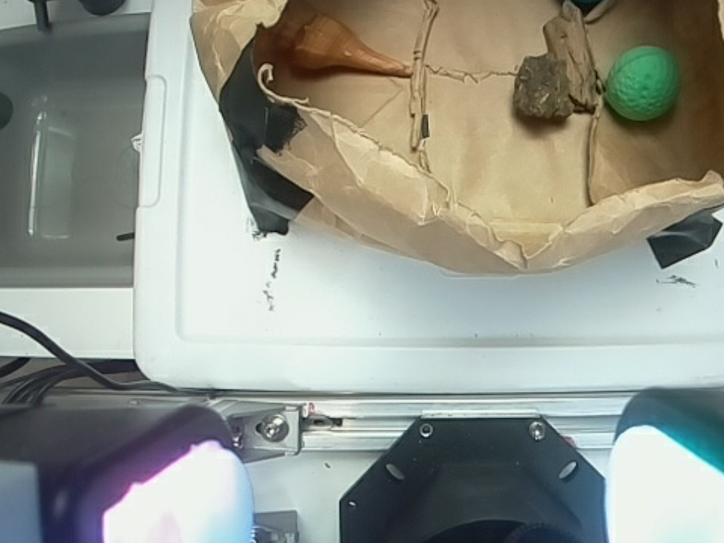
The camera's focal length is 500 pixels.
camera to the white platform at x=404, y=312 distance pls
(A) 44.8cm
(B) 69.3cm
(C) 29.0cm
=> C
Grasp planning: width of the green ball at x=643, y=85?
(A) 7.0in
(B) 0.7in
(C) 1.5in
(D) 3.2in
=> C
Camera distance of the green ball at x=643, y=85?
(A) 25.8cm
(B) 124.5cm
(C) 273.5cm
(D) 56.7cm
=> A
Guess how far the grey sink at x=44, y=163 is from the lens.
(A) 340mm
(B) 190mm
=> A
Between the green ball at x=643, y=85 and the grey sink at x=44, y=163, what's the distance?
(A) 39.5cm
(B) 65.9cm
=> A
